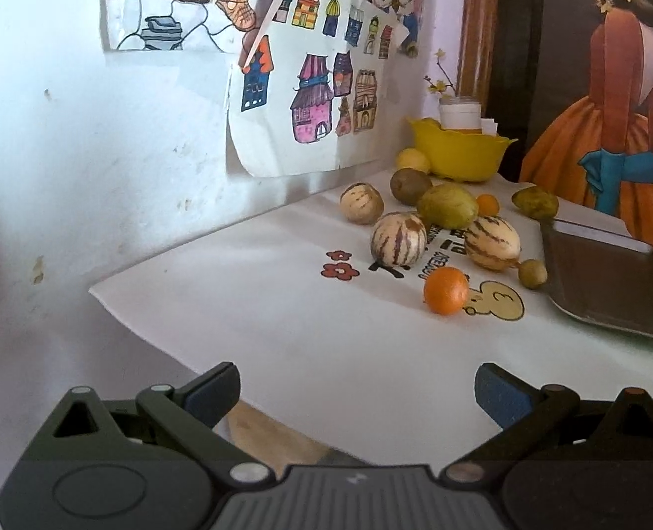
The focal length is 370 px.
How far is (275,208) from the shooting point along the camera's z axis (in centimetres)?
43.7

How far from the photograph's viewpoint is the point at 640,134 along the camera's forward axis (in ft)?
2.165

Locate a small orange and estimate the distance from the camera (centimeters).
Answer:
(487, 203), 46.6 centimeters

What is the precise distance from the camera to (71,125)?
19.8 centimetres

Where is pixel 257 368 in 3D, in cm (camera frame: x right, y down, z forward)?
(-3.9, 5.7, 19.6)

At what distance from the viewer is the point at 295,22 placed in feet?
1.120

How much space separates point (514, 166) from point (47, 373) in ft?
3.517

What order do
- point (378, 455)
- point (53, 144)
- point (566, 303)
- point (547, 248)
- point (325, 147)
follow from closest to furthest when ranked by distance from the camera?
1. point (378, 455)
2. point (53, 144)
3. point (566, 303)
4. point (547, 248)
5. point (325, 147)

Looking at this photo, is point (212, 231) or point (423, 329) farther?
point (212, 231)

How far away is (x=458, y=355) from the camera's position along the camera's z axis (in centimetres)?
21.5

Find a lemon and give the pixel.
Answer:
[412,160]

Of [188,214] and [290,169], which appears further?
[290,169]

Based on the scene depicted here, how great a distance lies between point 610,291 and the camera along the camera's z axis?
302 mm

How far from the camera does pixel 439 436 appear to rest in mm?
158

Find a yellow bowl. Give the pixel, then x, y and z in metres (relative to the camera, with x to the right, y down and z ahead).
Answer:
(461, 154), at (0.236, -0.199, 0.604)

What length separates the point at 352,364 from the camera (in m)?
0.203

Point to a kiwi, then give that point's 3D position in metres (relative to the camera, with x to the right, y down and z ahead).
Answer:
(410, 186), at (0.109, -0.104, 0.468)

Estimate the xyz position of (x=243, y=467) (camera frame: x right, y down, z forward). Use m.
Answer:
(-0.016, 0.037, 0.060)

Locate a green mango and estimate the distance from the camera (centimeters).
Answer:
[447,206], 39.3 centimeters

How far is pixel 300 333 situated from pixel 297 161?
0.255 meters

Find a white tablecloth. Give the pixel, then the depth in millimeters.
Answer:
[305, 330], 230 millimeters

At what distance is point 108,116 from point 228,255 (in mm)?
155

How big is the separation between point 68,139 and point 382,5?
0.512 meters
